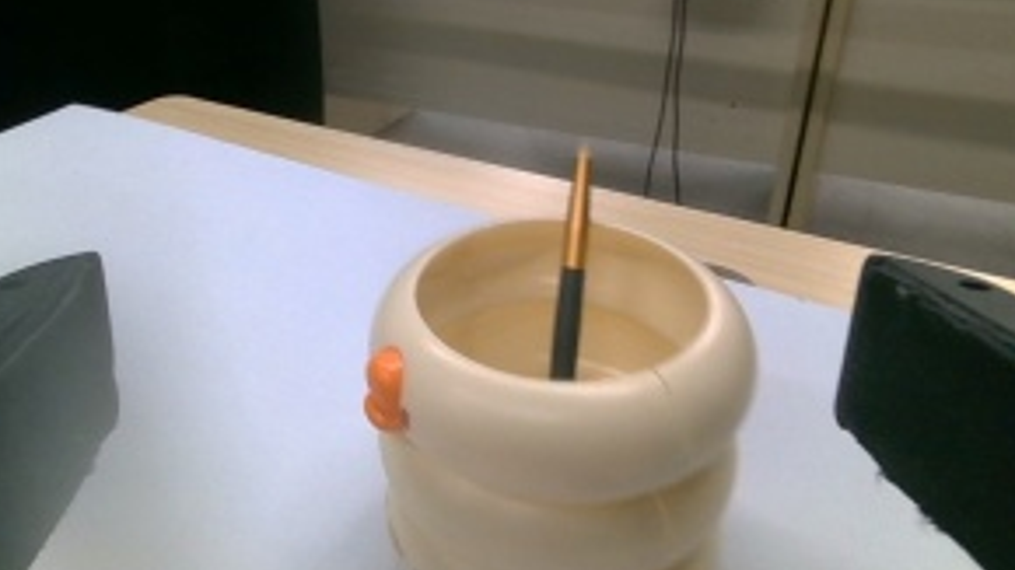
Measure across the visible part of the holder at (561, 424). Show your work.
Actual size ≈ 8.9 cm
Opposite edges: (372, 421), (740, 421)
Apparent size = 740 − 372 = 368 px
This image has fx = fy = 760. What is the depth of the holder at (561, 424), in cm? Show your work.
Depth = focal length × actual size / apparent size = 760 × 8.9 / 368 = 18.4 cm
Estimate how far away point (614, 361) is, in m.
0.26
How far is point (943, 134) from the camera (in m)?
1.26
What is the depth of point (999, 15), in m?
1.15
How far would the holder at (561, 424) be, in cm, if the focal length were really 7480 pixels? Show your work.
Depth = focal length × actual size / apparent size = 7480 × 8.9 / 368 = 180.9 cm
